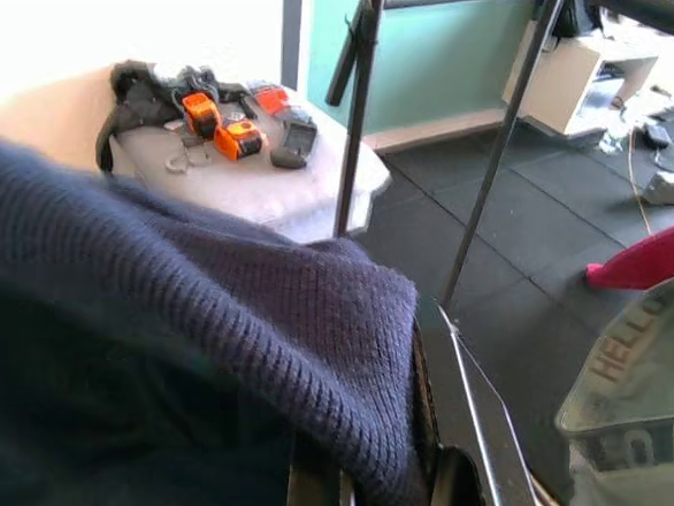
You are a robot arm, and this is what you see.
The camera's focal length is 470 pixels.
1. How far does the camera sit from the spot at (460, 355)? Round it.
About 8 cm.
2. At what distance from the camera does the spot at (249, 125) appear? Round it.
About 103 cm.
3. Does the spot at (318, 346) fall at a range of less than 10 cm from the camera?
Yes.
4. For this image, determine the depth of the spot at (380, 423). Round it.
About 6 cm.
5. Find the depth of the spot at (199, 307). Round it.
About 6 cm.
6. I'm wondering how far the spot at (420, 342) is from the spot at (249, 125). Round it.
About 102 cm.
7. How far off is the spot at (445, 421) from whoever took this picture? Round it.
About 7 cm.
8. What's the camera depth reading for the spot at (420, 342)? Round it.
About 8 cm.
